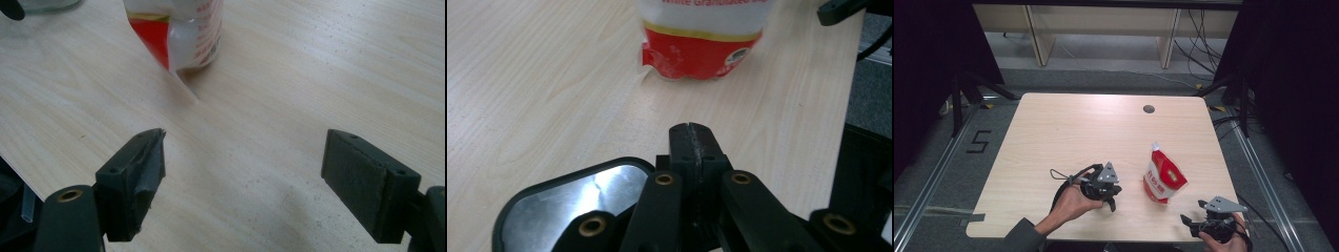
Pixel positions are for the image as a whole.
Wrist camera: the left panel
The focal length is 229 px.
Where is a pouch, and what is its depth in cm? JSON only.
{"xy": [178, 32], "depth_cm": 12.1}
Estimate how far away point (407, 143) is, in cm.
14.3
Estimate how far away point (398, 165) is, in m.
0.07
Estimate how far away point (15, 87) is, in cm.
17.4
